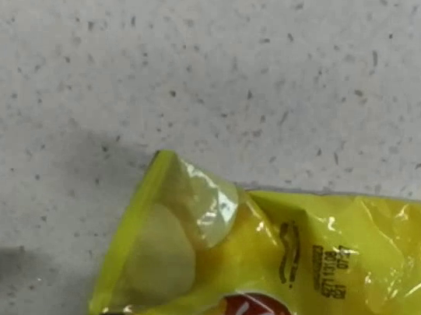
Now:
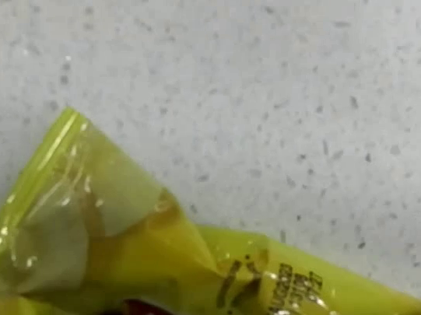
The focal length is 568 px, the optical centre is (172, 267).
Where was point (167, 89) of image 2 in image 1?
out of view
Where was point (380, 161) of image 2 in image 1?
out of view
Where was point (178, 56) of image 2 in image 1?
out of view
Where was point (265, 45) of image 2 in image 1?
out of view
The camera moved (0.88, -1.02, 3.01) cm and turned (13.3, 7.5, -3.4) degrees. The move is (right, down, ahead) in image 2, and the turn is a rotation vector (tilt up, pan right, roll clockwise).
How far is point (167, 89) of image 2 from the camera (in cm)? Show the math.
Match in image 1: out of view, so can't triangulate
Depth by eye ≈ 15.4 cm
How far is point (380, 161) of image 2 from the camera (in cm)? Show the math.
Match in image 1: out of view, so can't triangulate
Depth by eye ≈ 16.1 cm
